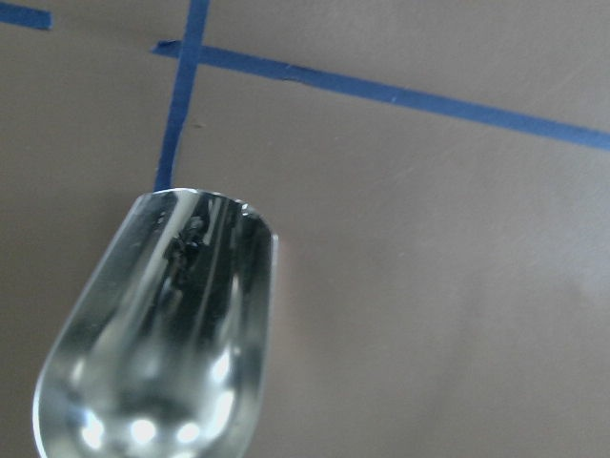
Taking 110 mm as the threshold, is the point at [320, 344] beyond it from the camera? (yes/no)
Yes

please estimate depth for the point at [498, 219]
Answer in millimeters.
258 mm or so.

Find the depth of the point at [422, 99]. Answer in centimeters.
The camera is 25.1 cm from the point at [422, 99].

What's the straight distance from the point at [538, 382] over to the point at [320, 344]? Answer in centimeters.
Just about 13.5 cm.

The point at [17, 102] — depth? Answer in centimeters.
Maybe 22.8 cm.

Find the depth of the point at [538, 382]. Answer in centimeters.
It's roughly 26.5 cm from the lens.

